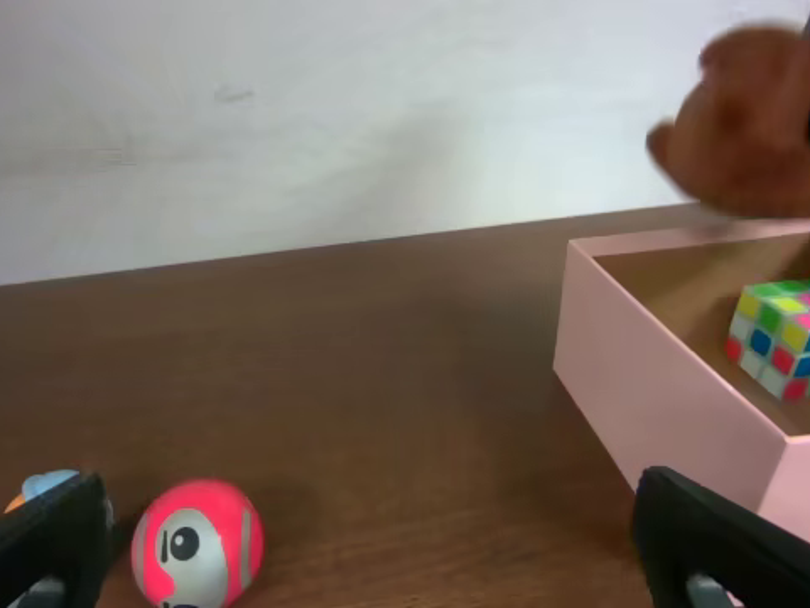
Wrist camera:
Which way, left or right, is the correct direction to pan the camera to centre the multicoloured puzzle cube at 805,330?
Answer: Right.
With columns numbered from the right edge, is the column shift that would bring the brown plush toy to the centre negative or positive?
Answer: Positive.
